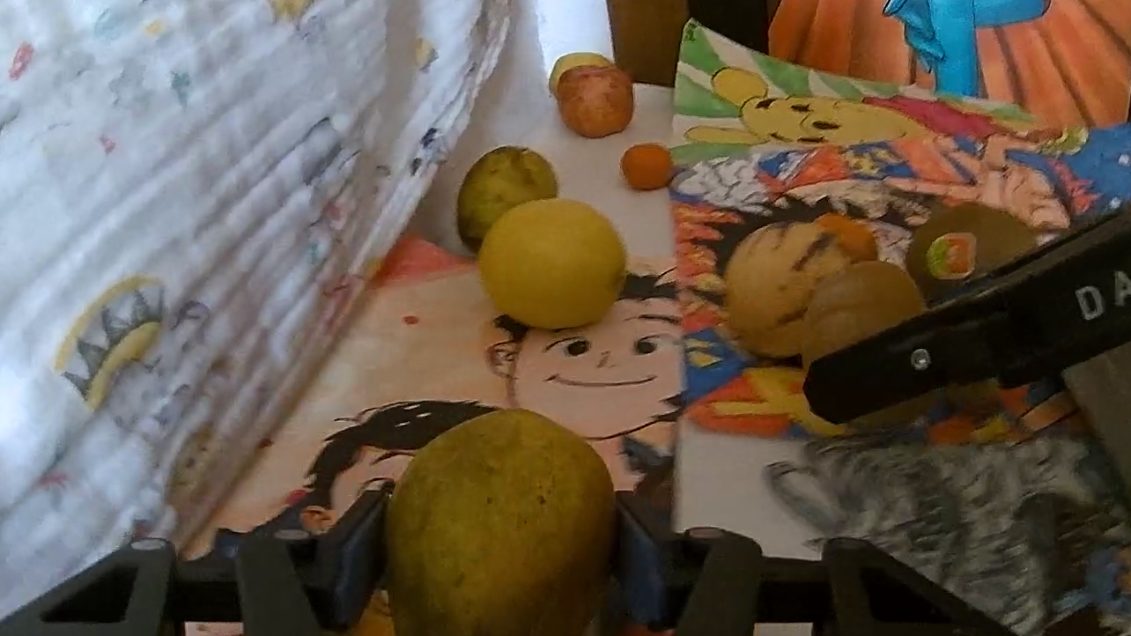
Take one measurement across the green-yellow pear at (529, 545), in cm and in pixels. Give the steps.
Real span ~ 4.4 cm
Edges: (386, 540), (612, 549)
Span in pixels = sqrt((612 - 386)**2 + (549 - 540)**2) = 226 px
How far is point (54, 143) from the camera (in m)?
0.109
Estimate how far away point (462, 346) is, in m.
0.276
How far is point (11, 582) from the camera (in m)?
0.099
